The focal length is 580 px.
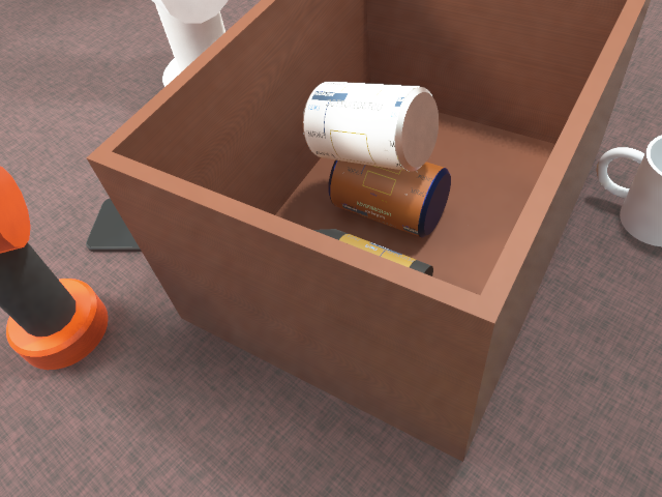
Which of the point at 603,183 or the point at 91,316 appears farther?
the point at 603,183

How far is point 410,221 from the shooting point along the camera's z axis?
1.874 ft

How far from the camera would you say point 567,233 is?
0.599 metres

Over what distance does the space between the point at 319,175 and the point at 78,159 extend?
1.057ft

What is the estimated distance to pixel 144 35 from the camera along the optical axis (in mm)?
921

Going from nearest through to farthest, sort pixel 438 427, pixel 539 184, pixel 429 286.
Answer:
pixel 429 286 < pixel 539 184 < pixel 438 427

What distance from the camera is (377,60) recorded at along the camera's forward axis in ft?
2.365

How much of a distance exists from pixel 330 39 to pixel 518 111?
0.757ft

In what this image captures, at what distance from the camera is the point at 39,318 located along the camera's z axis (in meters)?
0.525

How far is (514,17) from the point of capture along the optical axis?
1.928 ft

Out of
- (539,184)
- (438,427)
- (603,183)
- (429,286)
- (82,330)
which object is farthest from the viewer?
(603,183)

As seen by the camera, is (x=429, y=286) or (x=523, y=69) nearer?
(x=429, y=286)

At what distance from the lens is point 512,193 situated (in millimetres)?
636

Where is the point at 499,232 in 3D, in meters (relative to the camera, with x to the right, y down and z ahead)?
(0.175, -0.017, 0.605)

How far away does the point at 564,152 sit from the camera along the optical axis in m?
0.366

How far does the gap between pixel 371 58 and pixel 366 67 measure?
0.013 meters

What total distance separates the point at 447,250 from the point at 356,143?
0.516 ft

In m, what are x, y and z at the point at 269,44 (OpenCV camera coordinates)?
(-0.056, -0.187, 0.533)

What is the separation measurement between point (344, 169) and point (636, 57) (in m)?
0.455

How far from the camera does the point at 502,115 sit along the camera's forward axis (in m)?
0.684

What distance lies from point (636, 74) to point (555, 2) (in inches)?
10.01

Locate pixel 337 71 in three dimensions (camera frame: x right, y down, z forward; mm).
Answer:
(8, -202, 664)

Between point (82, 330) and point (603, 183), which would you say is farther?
point (603, 183)
